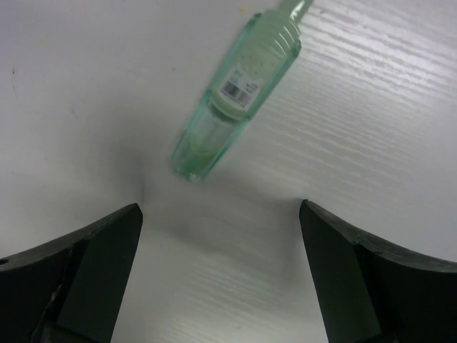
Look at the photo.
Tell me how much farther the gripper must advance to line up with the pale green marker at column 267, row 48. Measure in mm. 49 mm.
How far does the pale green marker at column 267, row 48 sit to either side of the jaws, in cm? Right 2.3 cm.
